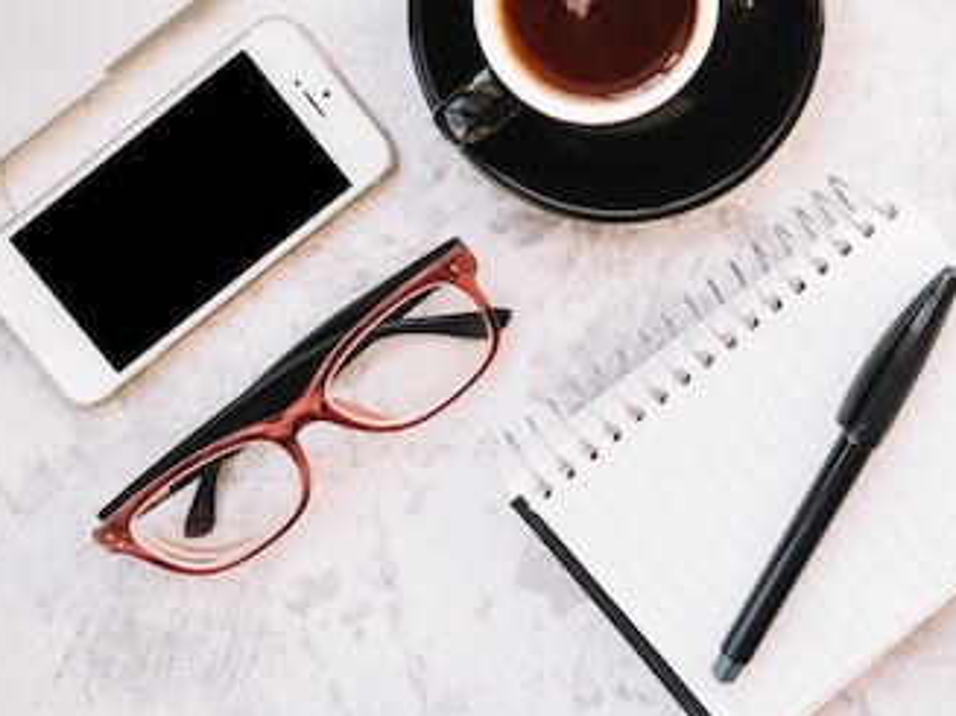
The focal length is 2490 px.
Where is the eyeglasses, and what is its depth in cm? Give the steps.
Location: (299, 393)
Opposite edges: (124, 553), (478, 287)
Span in the image = sqrt((478 - 124)^2 + (553 - 287)^2) = 443 px
Actual span ≈ 13.6 cm
Depth = focal length * actual span / span in the image = 2490 * 13.6 / 443 = 76.4 cm
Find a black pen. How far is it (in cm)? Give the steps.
Location: (843, 460)
Opposite edges: (720, 679), (951, 267)
Span in the image = sqrt((951 - 720)^2 + (679 - 267)^2) = 472 px
Actual span ≈ 14.0 cm
Depth = focal length * actual span / span in the image = 2490 * 14.0 / 472 = 73.9 cm
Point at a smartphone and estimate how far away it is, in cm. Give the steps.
Location: (182, 208)
Opposite edges: (21, 337), (343, 83)
Span in the image = sqrt((343 - 21)^2 + (337 - 83)^2) = 410 px
Actual span ≈ 12.4 cm
Depth = focal length * actual span / span in the image = 2490 * 12.4 / 410 = 75.3 cm
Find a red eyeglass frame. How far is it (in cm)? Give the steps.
Location: (299, 401)
Opposite edges: (103, 547), (475, 267)
Span in the image = sqrt((475 - 103)^2 + (547 - 267)^2) = 466 px
Actual span ≈ 14.0 cm
Depth = focal length * actual span / span in the image = 2490 * 14.0 / 466 = 74.8 cm
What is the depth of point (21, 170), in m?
0.758
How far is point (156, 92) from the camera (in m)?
0.757
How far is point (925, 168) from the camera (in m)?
0.769
